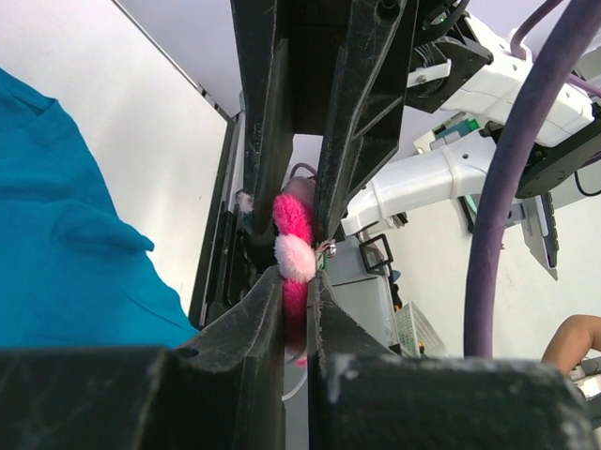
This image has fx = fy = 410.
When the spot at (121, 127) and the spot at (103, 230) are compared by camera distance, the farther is the spot at (121, 127).
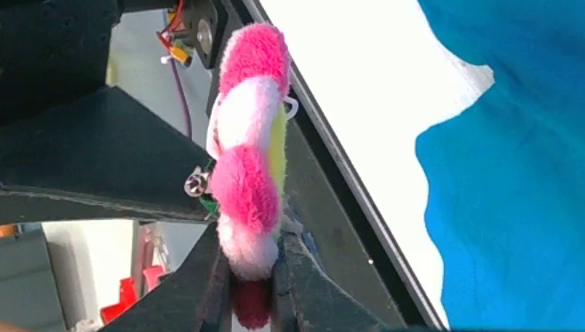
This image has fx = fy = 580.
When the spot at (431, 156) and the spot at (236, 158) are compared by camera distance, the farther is the spot at (431, 156).
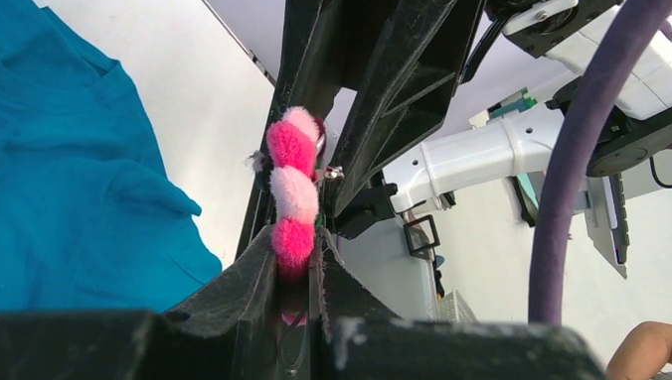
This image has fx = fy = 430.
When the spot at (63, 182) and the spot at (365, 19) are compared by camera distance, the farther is the spot at (63, 182).
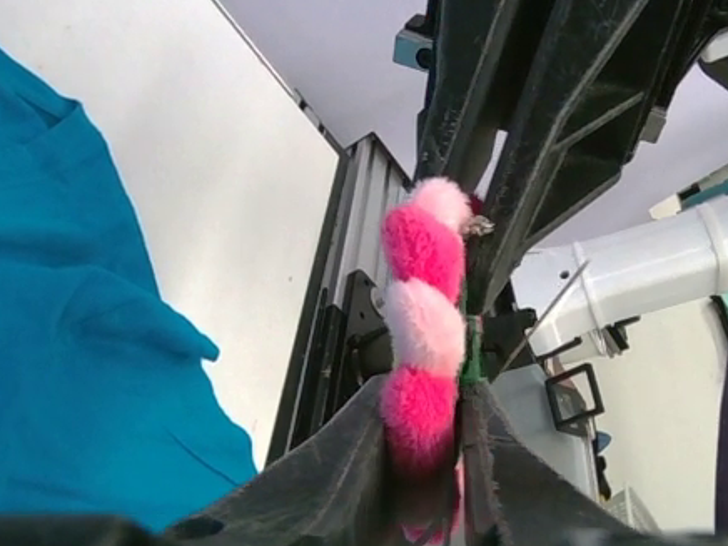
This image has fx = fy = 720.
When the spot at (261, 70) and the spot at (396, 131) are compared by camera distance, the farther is the spot at (396, 131).
